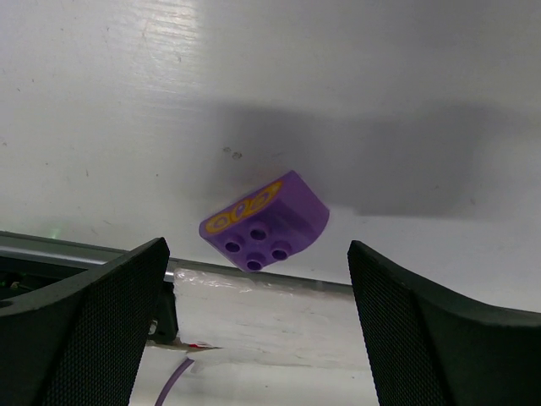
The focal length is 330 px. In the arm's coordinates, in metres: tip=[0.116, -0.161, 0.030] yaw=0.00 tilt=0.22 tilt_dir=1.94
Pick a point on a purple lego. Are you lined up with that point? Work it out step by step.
Purple lego: pixel (273, 223)
Where the gripper would land: (257, 235)
Offset right in the picture: about 0.007 m
Offset up in the picture: about 0.005 m
Picture right, in the arm's axes = (cos(yaw), sin(yaw)) = (cos(0.00), sin(0.00)) = (1.000, 0.000)
Picture up, in the arm's axes = (-sin(yaw), cos(yaw)) = (0.000, 1.000)
Move = offset right * picture right + offset up * picture up = 0.007 * (1.000, 0.000) + 0.005 * (0.000, 1.000) = (0.007, 0.005) m
New position = tip + move = (0.116, -0.161) + (0.007, 0.005) = (0.123, -0.156) m
Length of the move = sqrt(0.007^2 + 0.005^2) = 0.009 m
Lined up (within 0.02 m)? 0.009 < 0.02, so yes
